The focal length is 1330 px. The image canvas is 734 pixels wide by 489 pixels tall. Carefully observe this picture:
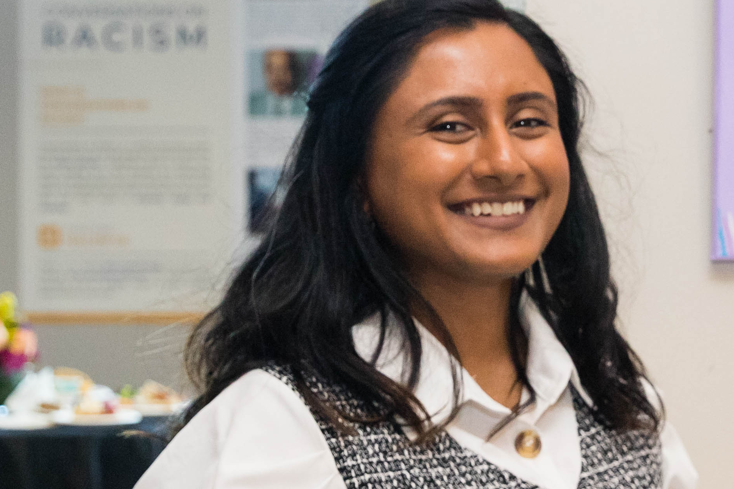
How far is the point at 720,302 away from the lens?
1.46 m

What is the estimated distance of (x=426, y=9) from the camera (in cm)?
117

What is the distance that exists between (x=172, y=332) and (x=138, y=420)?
1095 mm

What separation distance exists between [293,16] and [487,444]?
321 centimetres

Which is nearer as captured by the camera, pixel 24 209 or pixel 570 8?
pixel 570 8

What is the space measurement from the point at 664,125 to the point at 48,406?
1670mm

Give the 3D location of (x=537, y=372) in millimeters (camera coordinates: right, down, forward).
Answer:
(158, 119, 1219)

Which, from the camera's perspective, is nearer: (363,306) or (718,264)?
(363,306)

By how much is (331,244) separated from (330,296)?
50 mm

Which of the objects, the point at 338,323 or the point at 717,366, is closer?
the point at 338,323

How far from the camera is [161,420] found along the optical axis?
2807mm

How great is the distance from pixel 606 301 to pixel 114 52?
316 centimetres

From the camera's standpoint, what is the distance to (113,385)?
4.28 metres

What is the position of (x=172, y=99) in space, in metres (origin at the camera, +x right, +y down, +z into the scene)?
(-0.59, -0.44, 4.22)

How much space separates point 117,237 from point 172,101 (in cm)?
45

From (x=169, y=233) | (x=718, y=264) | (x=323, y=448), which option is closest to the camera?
(x=323, y=448)

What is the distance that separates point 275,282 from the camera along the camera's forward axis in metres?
1.16

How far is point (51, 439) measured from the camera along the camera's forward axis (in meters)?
2.47

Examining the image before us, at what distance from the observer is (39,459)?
8.04 ft

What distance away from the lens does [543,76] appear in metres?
1.19

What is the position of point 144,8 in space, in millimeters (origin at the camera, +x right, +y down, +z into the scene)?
(-669, -714, 4231)

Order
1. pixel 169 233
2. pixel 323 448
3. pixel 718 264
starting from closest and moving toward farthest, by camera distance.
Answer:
1. pixel 323 448
2. pixel 718 264
3. pixel 169 233

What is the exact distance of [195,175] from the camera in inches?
166
